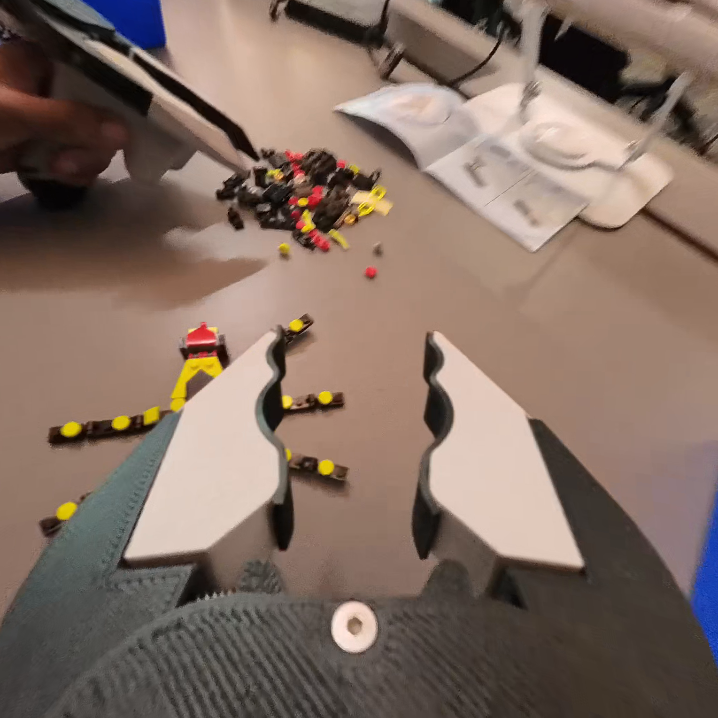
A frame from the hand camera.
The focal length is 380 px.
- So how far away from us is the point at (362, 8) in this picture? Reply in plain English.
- 504 millimeters, roughly.
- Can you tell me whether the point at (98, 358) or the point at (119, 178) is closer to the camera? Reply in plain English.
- Closer: the point at (98, 358)
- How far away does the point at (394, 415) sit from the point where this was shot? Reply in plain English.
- Estimated at 238 millimeters.
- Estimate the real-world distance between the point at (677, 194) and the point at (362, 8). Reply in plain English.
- Roughly 450 millimeters.
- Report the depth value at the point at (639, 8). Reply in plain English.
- Roughly 260 millimeters from the viewpoint.
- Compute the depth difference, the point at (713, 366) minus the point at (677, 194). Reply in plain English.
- Looks like -121 millimeters.
